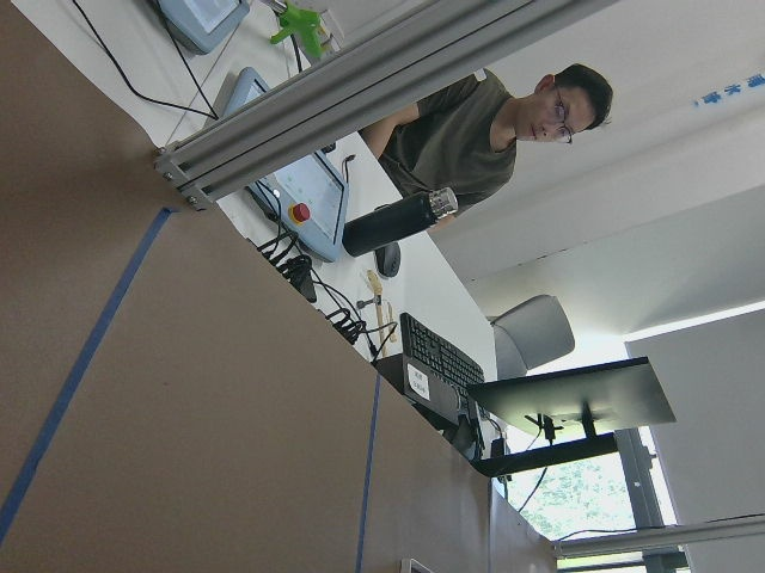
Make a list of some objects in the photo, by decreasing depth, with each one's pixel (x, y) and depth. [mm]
- gray chair: [537, 331]; 2383 mm
- black keyboard: [445, 359]; 1304 mm
- black computer mouse: [387, 257]; 1183 mm
- wooden stick: [372, 277]; 1111 mm
- black monitor: [594, 399]; 1057 mm
- black bottle: [389, 223]; 1037 mm

